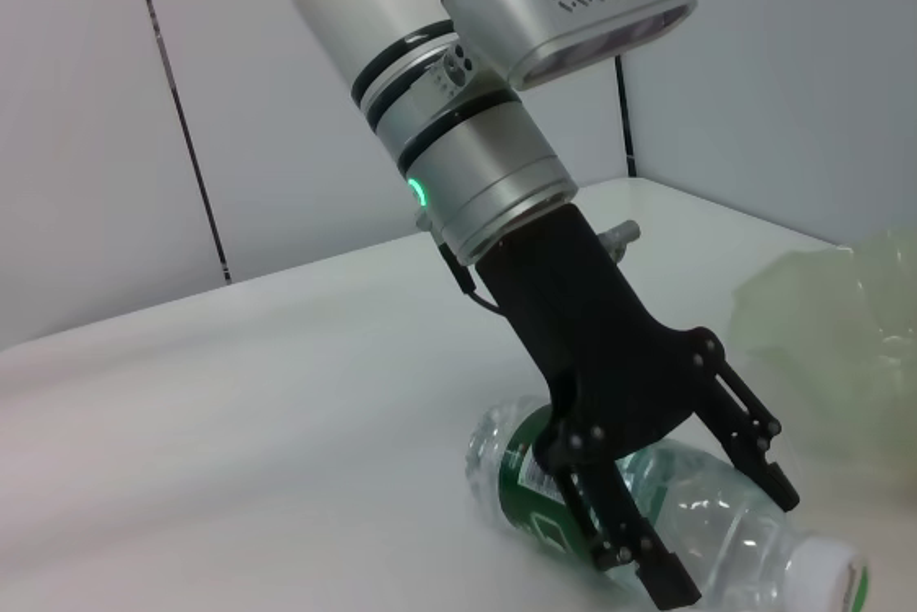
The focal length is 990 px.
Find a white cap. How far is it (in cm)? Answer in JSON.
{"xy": [824, 581], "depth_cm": 34.9}
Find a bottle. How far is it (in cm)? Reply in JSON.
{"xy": [753, 565], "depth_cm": 36.4}
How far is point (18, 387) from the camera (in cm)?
72.9
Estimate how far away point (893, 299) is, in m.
0.573
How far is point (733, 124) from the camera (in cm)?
81.7
